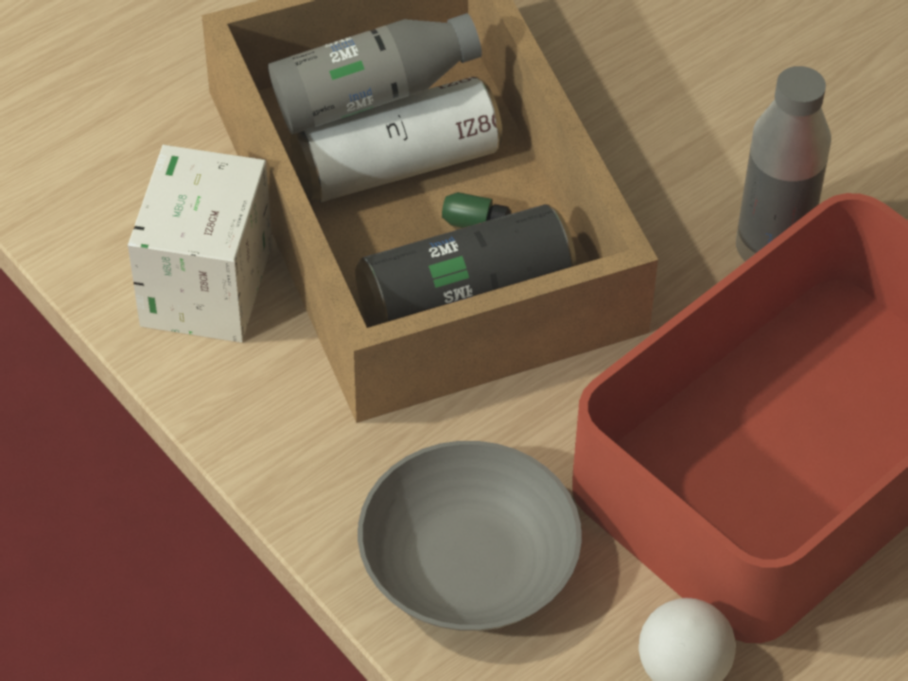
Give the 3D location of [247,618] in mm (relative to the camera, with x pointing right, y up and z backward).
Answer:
(-202, -271, -2413)

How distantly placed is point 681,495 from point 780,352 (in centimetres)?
13.0

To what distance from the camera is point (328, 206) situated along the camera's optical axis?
164.5cm

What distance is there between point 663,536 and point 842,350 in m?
0.214

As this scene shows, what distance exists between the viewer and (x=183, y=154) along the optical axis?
1.564m

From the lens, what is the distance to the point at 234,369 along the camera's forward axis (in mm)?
1566

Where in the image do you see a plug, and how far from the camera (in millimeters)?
[470, 209], 1617 millimeters

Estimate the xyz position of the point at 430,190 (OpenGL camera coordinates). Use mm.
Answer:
(-16, 100, -1654)

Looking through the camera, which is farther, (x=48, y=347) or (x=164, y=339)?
(x=48, y=347)

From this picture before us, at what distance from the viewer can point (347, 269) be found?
1.613 metres

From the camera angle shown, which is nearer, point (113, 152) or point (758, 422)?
point (758, 422)

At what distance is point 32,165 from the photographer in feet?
5.473

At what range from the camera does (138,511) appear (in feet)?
8.158

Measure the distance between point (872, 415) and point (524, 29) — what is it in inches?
13.67

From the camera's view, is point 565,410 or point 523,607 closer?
point 523,607

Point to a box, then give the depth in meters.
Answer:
(200, 243), 1.520 meters

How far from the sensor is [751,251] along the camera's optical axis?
5.284 ft

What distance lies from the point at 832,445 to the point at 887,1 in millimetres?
396

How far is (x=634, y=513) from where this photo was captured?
4.766 feet
